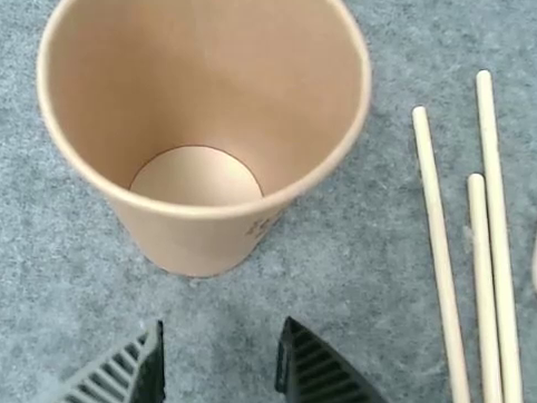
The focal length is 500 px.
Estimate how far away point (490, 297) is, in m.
0.193
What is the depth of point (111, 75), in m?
0.140
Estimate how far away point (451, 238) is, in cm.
20.2
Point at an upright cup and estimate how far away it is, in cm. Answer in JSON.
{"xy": [198, 131], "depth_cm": 19.2}
